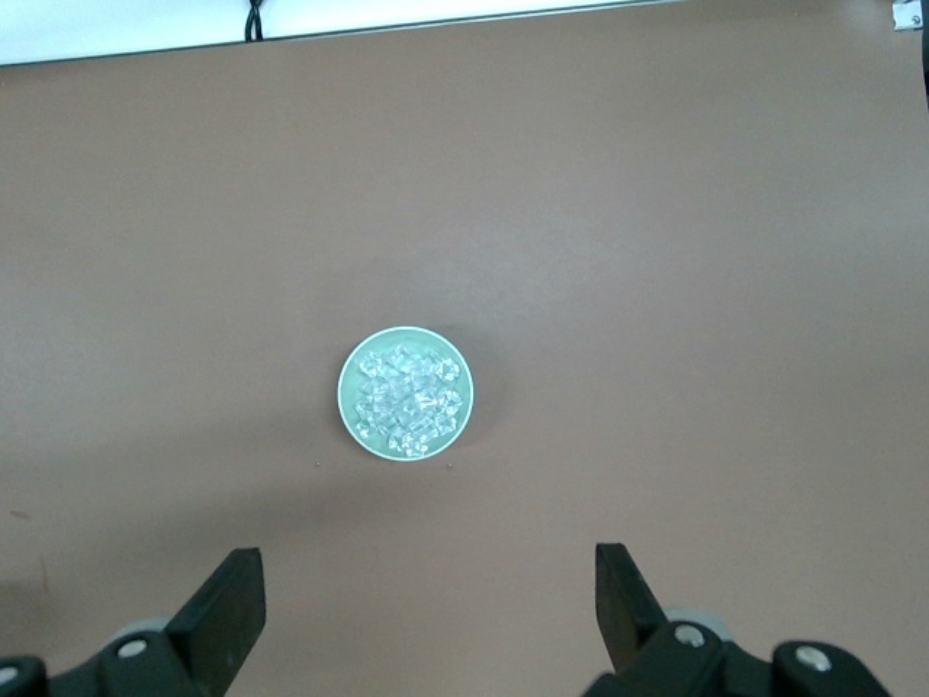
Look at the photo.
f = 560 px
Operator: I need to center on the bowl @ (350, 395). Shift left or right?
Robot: left
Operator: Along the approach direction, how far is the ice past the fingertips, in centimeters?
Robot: 41.6
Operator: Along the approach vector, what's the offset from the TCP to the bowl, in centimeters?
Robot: 40.5
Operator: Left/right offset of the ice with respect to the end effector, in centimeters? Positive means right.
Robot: -4.8
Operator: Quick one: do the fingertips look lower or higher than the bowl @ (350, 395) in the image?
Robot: lower
